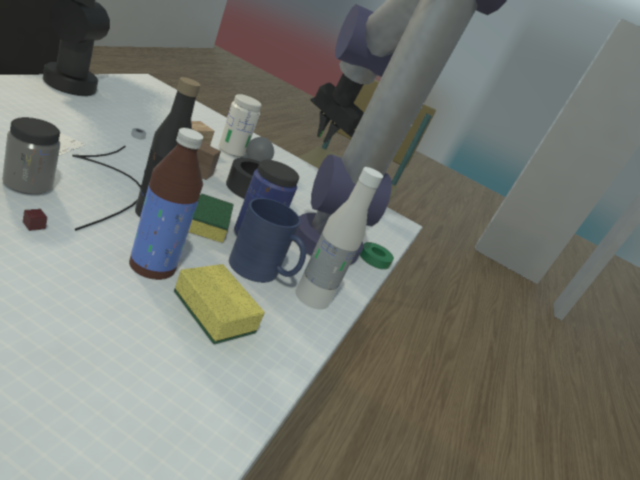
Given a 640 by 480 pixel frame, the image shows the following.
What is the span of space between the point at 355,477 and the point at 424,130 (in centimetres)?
147.8

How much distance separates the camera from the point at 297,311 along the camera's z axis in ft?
2.491

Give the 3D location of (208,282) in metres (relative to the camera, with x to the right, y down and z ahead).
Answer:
(-0.149, 0.057, 0.668)

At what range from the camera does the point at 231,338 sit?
646 millimetres

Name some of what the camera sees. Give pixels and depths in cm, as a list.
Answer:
- ball (260, 149): 114.9 cm

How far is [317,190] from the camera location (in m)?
0.918

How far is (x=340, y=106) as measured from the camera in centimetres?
109.0

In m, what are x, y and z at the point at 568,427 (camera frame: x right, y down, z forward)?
(1.034, 0.780, 2.079)

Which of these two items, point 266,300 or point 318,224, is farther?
point 318,224

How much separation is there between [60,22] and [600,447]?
236.2cm

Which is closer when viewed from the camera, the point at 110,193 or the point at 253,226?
the point at 253,226

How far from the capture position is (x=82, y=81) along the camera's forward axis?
1.110 meters

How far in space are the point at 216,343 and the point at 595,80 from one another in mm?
2997

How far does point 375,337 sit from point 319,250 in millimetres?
1406

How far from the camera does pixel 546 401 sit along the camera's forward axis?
85.80 inches

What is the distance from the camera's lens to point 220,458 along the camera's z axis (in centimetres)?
50.0

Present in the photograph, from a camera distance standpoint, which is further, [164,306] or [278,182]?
[278,182]

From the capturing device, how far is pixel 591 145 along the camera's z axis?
2965mm
